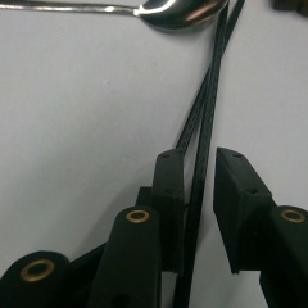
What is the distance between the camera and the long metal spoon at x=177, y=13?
About 15.2cm from the camera.
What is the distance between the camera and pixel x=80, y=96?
About 13.8cm from the camera.
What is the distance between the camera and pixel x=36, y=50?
About 15.0cm from the camera.
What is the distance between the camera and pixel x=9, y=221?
About 11.4cm from the camera.
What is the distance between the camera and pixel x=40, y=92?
About 13.9cm from the camera.
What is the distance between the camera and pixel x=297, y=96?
About 13.9cm from the camera.
